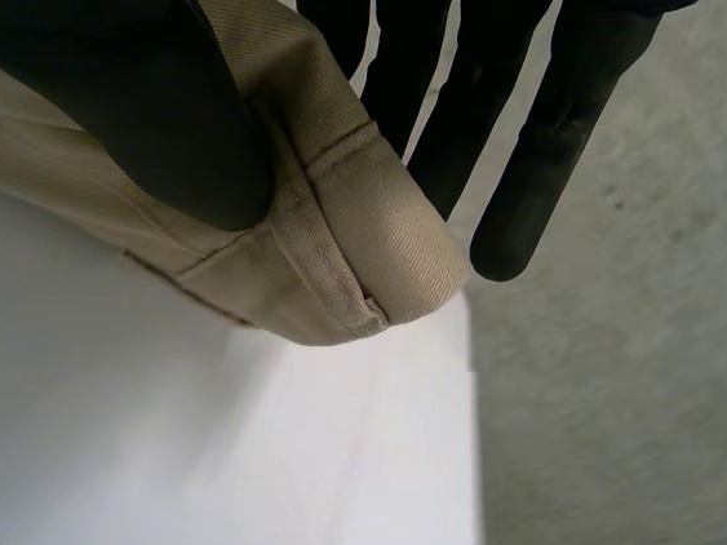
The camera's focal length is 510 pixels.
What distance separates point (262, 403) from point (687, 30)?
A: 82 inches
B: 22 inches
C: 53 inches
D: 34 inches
B: 22 inches
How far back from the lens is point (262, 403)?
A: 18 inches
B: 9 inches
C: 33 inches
B: 9 inches
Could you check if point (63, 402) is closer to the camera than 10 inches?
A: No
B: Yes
B: Yes
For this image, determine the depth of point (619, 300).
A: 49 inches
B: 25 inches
B: 25 inches
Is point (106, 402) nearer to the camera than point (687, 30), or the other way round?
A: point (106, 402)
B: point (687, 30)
A: point (106, 402)
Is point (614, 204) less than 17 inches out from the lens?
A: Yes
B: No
B: No
